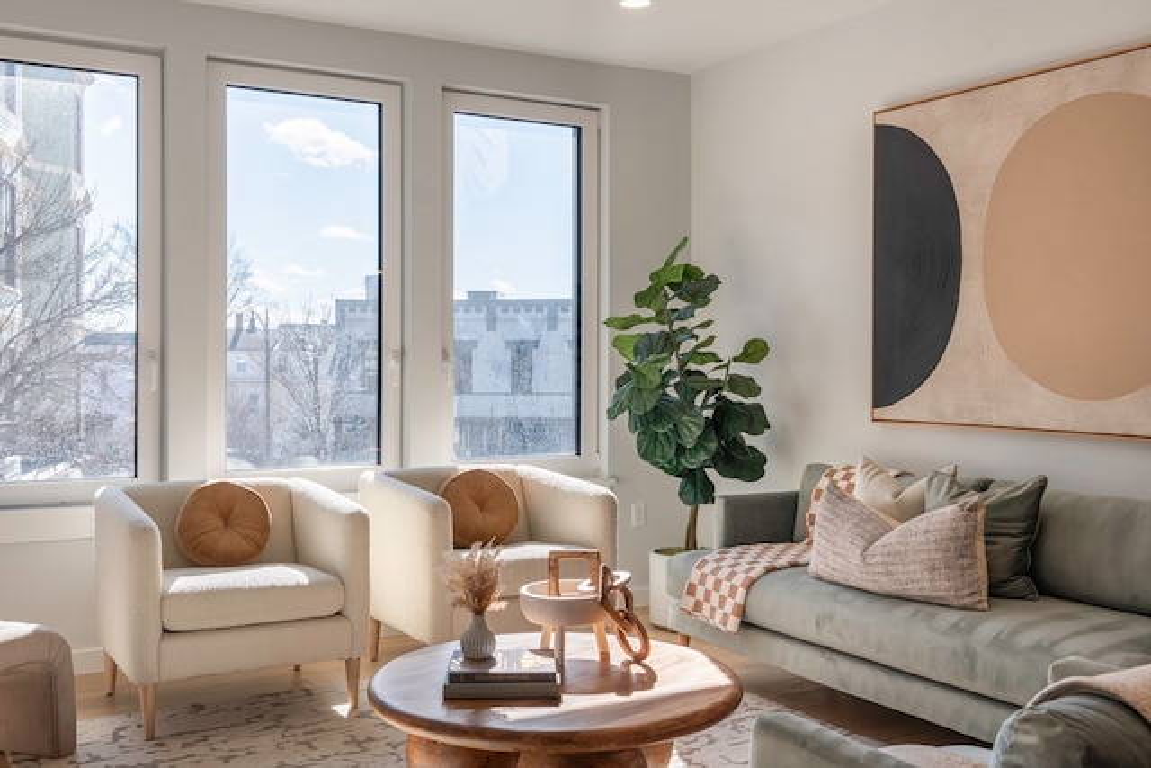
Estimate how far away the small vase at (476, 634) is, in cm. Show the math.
Opposite edges: (477, 612), (477, 662)
Physical span ≈ 12.7 cm
Span in pixels = 662 - 612 = 50 px
Focal length ≈ 1200 px
Depth = focal length * physical span / span in pixels = 1200 * 12.7 / 50 = 304.8 cm
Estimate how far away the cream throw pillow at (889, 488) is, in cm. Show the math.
Opposite edges: (855, 466), (956, 476)
Physical span ≈ 34.3 cm
Span in pixels = sqrt((956 - 855)^2 + (476 - 466)^2) = 101 px
Depth = focal length * physical span / span in pixels = 1200 * 34.3 / 101 = 407.5 cm
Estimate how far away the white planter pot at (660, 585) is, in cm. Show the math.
Opposite edges: (660, 552), (657, 627)
Physical span ≈ 32.9 cm
Span in pixels = sqrt((660 - 657)^2 + (627 - 552)^2) = 75 px
Depth = focal length * physical span / span in pixels = 1200 * 32.9 / 75 = 526.4 cm
